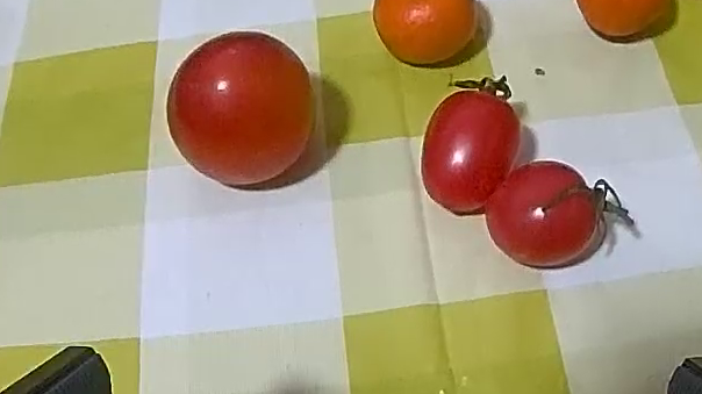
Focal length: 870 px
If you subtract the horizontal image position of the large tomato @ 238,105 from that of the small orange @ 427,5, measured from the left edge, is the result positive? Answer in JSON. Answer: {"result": "yes"}
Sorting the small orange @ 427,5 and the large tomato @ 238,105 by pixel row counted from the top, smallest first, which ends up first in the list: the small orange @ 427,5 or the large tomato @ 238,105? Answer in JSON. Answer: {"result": "the small orange"}
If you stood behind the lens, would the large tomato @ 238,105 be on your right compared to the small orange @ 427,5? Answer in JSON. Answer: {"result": "no"}
